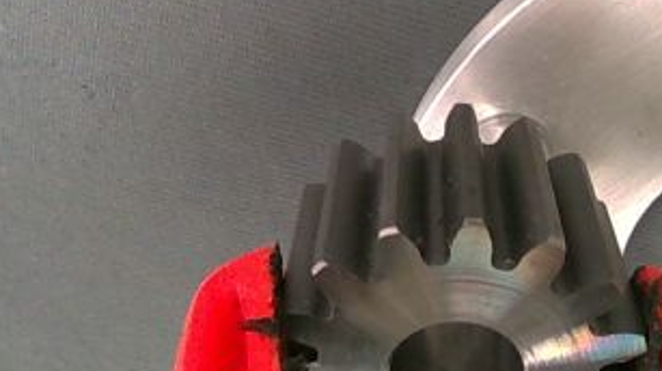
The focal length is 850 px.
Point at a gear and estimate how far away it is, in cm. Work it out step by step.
Location: (460, 303)
Edge pixels: (299, 340), (623, 266)
Apparent size = √((623 - 299)² + (340 - 266)²) = 332 px
Actual size ≈ 3.4 cm
Depth = focal length · actual size / apparent size = 850 · 3.4 / 332 = 8.7 cm
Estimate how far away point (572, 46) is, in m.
0.14
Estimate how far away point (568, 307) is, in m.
0.08
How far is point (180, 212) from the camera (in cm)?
16.3
